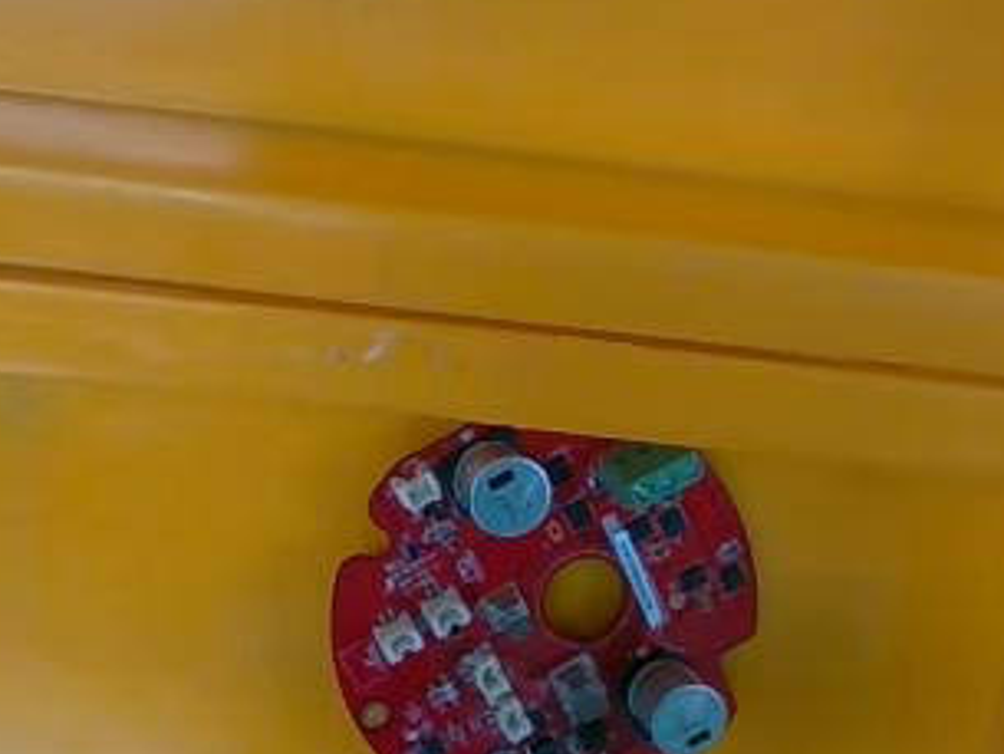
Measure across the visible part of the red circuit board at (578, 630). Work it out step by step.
Real span ≈ 8.8 cm
Opposite edges: (332, 605), (735, 646)
Apparent span = √((735 - 332)² + (646 - 605)²) = 405 px
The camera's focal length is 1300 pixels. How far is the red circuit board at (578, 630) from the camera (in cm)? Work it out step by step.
Depth = focal length · real span / apparent span = 1300 · 8.8 / 405 = 28.2 cm
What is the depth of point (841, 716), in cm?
28.9
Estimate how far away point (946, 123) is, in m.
0.251
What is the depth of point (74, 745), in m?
0.288
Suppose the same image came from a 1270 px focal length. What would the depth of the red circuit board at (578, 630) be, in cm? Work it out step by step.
Depth = focal length · real span / apparent span = 1270 · 8.8 / 405 = 27.6 cm
